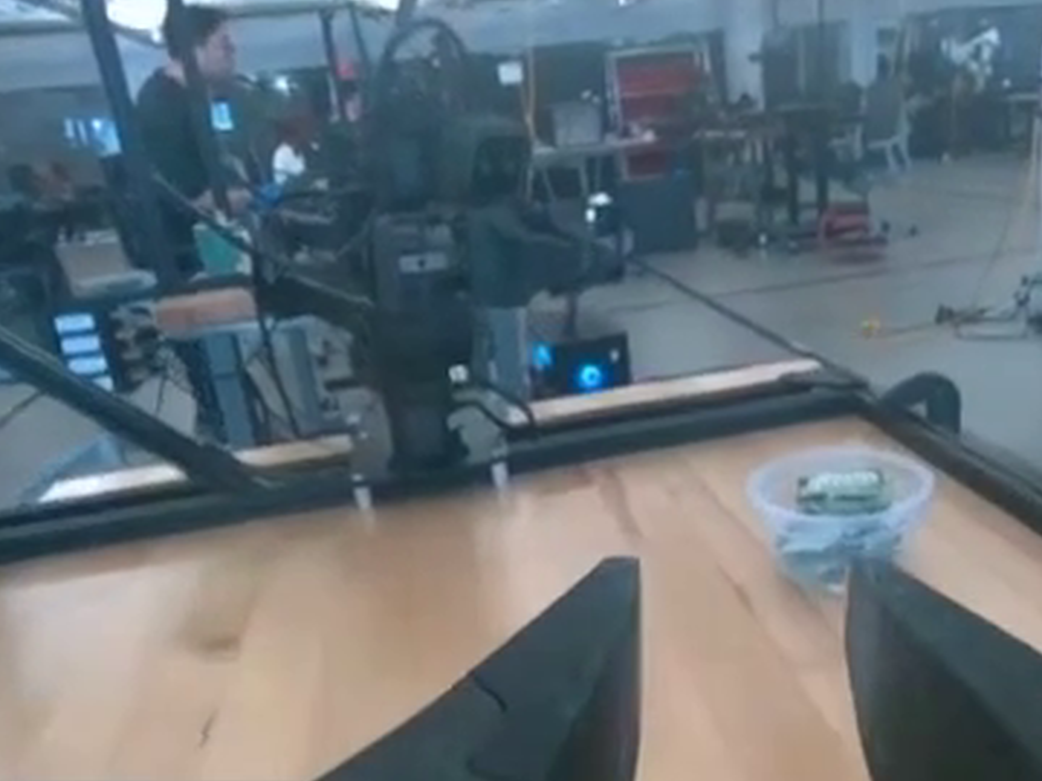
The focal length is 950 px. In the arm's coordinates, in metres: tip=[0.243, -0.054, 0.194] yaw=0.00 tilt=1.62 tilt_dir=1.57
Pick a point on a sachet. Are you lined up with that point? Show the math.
Sachet: at (835, 490)
Spot straight below the gripper: below the picture
Error right in the picture ≈ 0.076 m
Error up in the picture ≈ 0.416 m
Picture right, in the arm's axes = (cos(yaw), sin(yaw)) = (cos(0.00), sin(0.00)) = (1.000, 0.000)
Picture up, in the arm's axes = (-sin(yaw), cos(yaw)) = (0.000, 1.000)
Move = error right × picture right + error up × picture up = 0.076 × (1.000, 0.000) + 0.416 × (0.000, 1.000) = (0.076, 0.416) m
Goal = tip + move = (0.243, -0.054) + (0.076, 0.416) = (0.319, 0.362) m
Length of the move = √(0.076² + 0.416²) = 0.423 m
Lined up (within 0.02 m)? 0.423 ≥ 0.02, so no
